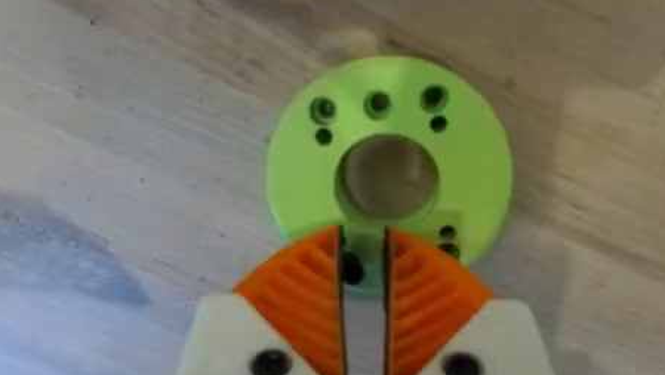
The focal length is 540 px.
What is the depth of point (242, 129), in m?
0.212
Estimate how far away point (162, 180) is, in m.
0.221
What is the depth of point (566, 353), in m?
0.231
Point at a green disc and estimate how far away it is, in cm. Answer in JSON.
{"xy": [388, 122], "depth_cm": 18.9}
